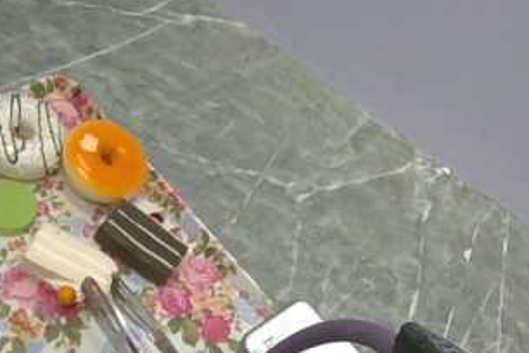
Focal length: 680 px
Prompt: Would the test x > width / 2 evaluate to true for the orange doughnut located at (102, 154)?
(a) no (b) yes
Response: a

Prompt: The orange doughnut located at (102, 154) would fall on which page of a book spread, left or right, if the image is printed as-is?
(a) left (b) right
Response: a

